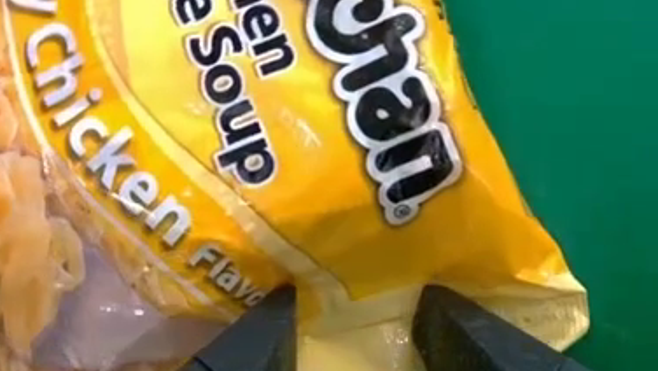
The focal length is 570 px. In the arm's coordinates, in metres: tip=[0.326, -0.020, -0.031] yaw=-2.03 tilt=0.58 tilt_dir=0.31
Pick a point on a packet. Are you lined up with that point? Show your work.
Packet: at (174, 74)
Going straight down, the gripper lands at: (375, 318)
Offset right in the picture ≈ -0.027 m
Offset up in the picture ≈ 0.044 m
Picture right, in the arm's axes = (cos(yaw), sin(yaw)) = (cos(-2.03), sin(-2.03)) = (-0.443, -0.896)
Picture up, in the arm's axes = (-sin(yaw), cos(yaw)) = (0.896, -0.443)
Move = offset right × picture right + offset up × picture up = -0.027 × (-0.443, -0.896) + 0.044 × (0.896, -0.443) = (0.051, 0.005) m
Goal = tip + move = (0.326, -0.020) + (0.051, 0.005) = (0.377, -0.015) m
Length of the move = √(0.051² + 0.005²) = 0.051 m
Lined up (within 0.02 m)? 0.051 ≥ 0.02, so no
